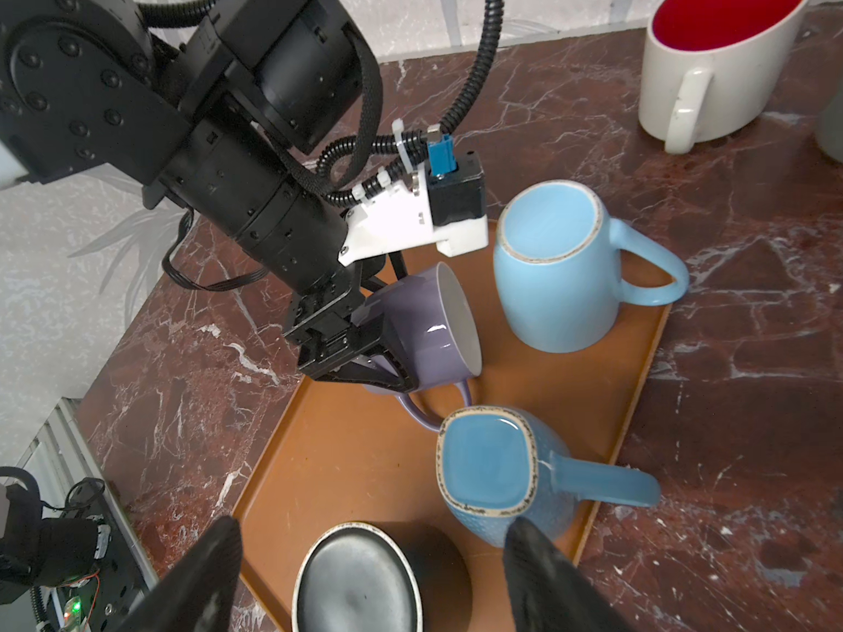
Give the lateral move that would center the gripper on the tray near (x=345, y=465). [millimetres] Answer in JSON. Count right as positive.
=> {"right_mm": -16}
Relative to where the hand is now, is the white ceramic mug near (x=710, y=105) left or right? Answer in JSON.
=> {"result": "right"}
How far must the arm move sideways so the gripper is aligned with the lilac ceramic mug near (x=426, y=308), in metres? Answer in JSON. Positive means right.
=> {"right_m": 0.04}
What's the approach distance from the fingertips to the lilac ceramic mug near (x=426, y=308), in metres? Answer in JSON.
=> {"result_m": 0.17}
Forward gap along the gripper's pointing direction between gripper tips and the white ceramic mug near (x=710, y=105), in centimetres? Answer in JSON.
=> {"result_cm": 24}
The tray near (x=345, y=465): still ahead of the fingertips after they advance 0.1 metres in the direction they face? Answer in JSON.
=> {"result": true}
